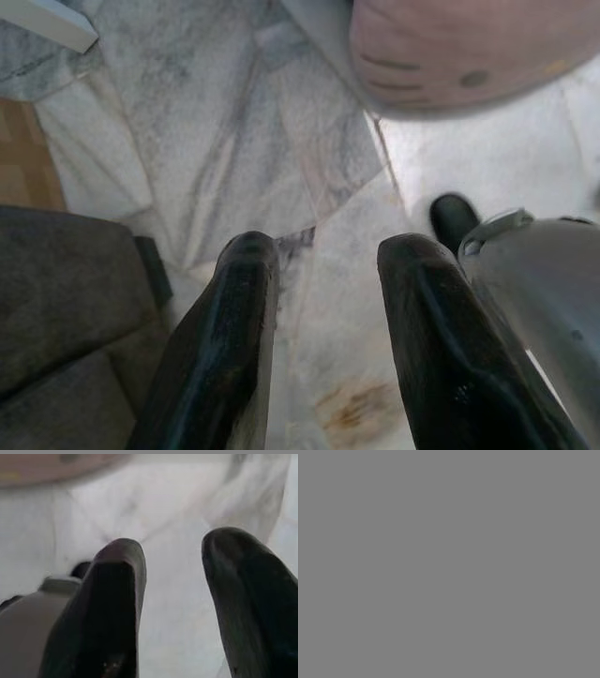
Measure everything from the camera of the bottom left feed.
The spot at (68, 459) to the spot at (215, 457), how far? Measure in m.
0.300 meters.
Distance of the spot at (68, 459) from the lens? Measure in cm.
46.7 centimeters.
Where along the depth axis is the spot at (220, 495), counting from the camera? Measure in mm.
648 millimeters.
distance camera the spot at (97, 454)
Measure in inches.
19.4 inches.
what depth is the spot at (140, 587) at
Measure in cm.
8.5 centimeters.
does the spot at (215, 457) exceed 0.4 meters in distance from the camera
Yes.
